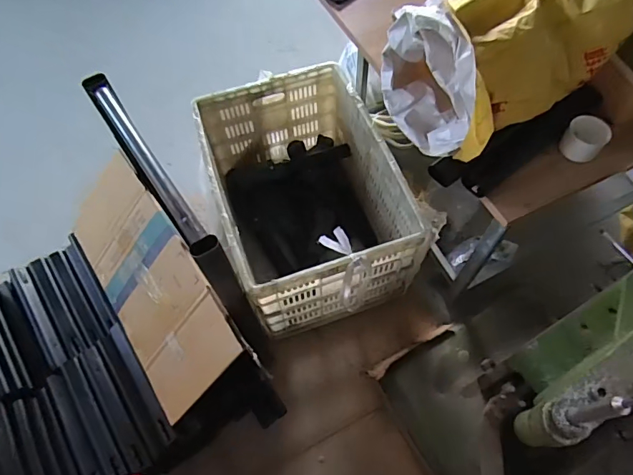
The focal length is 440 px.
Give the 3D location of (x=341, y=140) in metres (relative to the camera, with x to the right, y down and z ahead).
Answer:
(0.092, -0.357, 1.635)

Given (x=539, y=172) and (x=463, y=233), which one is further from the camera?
(x=463, y=233)

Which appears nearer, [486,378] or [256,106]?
[486,378]

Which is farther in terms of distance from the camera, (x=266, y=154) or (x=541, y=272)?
(x=266, y=154)

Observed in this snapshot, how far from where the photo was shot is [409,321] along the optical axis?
4.764 ft

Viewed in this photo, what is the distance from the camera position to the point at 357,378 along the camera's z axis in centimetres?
131.8

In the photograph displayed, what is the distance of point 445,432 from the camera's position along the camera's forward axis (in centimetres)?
116.7

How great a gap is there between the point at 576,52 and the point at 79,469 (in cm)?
127.0

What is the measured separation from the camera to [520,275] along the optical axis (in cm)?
127.6

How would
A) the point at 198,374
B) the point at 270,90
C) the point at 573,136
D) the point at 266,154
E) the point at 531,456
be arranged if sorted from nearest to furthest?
the point at 573,136 < the point at 198,374 < the point at 531,456 < the point at 270,90 < the point at 266,154

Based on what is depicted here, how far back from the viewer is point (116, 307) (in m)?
1.06

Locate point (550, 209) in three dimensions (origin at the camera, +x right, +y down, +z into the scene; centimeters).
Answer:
(63.6, -7.7, 120.6)

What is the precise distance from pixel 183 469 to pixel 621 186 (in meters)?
1.74

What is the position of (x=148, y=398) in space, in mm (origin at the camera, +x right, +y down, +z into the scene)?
(-386, 371, 1022)

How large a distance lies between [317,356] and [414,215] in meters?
0.54

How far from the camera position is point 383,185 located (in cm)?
131.0

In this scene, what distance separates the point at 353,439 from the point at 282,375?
0.27 m

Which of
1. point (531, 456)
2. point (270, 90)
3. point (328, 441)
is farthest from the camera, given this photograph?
point (270, 90)

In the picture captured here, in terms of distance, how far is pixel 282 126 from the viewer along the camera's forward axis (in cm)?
155.5

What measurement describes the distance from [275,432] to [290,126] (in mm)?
994

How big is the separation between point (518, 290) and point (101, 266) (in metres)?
1.13

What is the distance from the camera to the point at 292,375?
1.32 meters

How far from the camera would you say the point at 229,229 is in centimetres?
113.0
